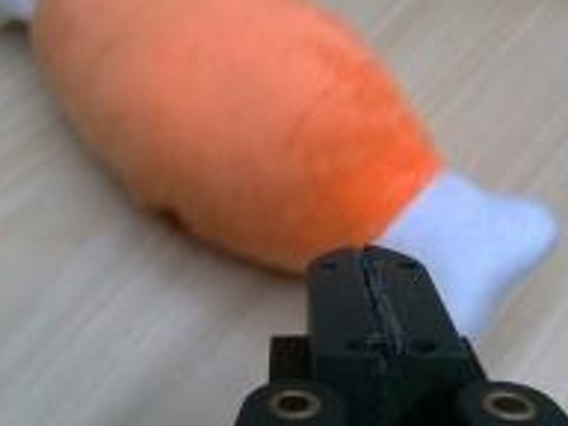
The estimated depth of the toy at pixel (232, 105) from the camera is 152 millimeters.
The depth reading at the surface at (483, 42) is 247 millimeters.
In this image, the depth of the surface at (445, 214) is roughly 153 millimeters.
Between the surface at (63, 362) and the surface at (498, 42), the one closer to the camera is the surface at (63, 362).
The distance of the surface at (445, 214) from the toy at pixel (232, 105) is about 57 millimeters.
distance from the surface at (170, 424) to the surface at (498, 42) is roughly 185 millimeters
